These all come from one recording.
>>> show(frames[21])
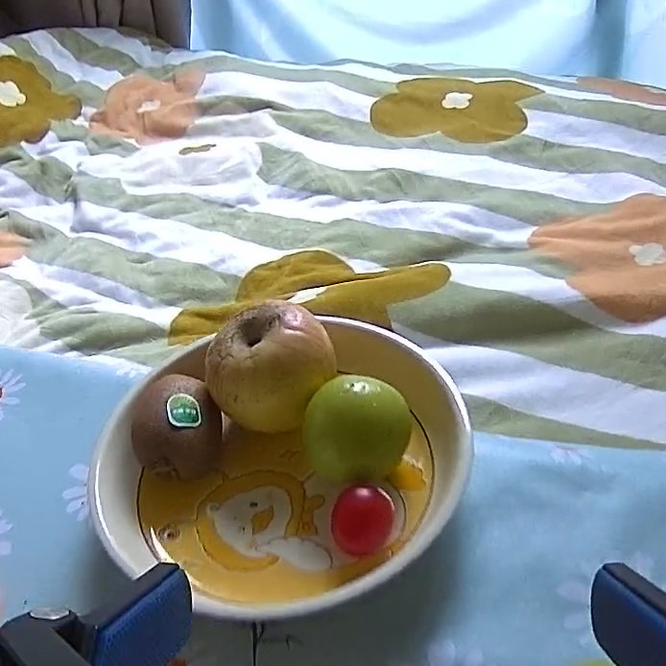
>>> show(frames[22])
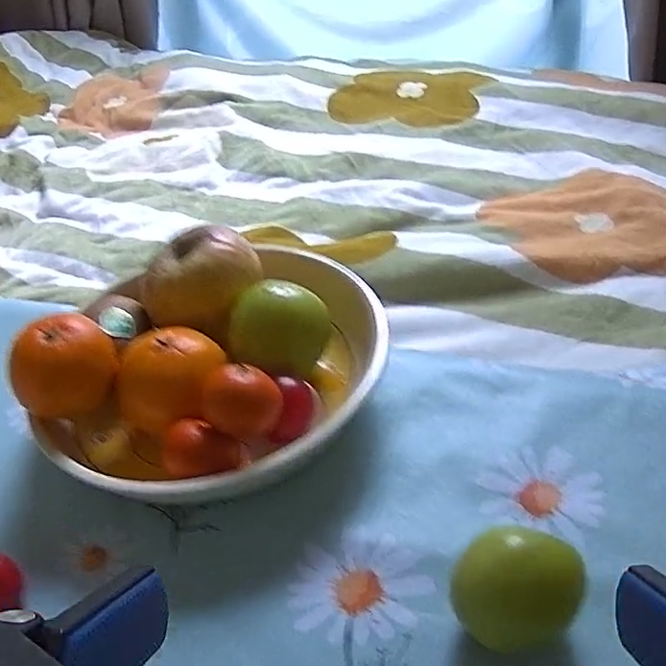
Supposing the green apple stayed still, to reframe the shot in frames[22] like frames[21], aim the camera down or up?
Down.
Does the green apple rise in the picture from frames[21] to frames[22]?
No.
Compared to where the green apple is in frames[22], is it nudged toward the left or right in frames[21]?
Left.
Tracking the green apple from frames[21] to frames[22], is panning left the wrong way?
Yes.
